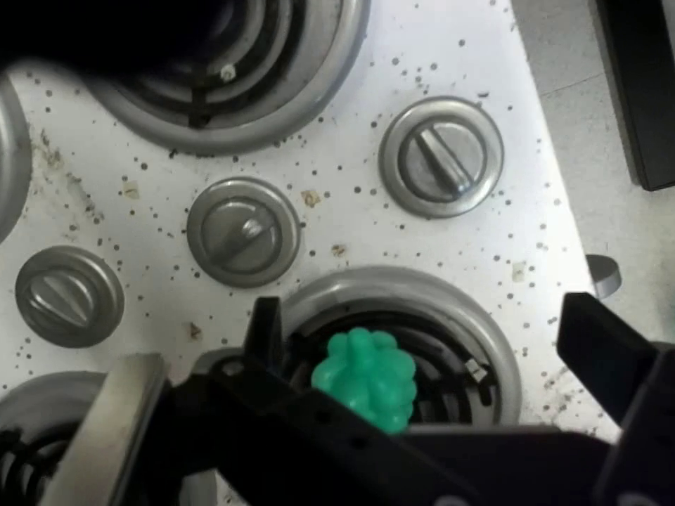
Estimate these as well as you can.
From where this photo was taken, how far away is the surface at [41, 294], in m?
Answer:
Approximately 0.25 meters.
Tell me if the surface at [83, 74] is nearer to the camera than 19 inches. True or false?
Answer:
True
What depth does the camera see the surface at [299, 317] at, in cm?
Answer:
It's 25 centimeters away.
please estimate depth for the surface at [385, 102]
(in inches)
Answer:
Roughly 9 inches from the viewpoint.
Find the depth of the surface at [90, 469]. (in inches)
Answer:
Depth: 3 inches.
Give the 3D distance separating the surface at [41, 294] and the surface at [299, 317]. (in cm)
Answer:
approx 13 centimeters
